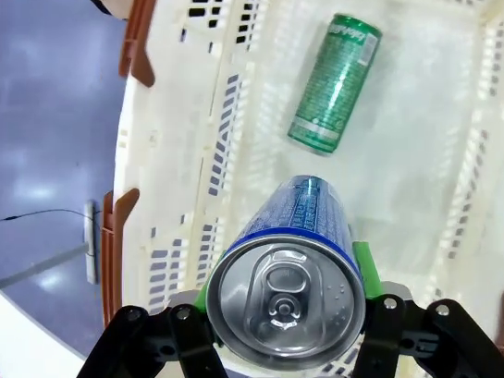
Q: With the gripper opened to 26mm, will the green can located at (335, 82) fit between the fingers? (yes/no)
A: No
